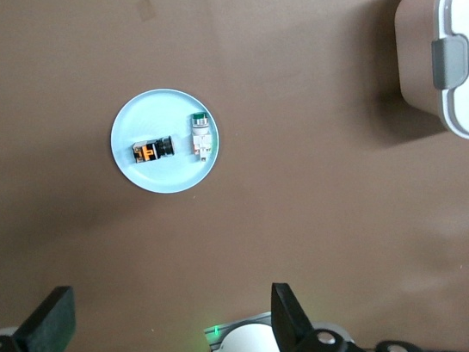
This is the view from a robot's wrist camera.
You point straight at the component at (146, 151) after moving 7.5 cm left and 5.1 cm up.
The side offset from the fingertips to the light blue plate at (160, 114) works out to 5.2 cm left.
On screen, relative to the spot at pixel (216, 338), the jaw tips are higher.
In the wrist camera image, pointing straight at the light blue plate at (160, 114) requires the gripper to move up.
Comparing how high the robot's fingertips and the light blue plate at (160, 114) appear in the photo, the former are lower.
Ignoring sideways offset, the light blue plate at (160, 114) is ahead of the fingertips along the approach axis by 42.0 cm.
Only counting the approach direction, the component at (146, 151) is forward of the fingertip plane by 40.9 cm.
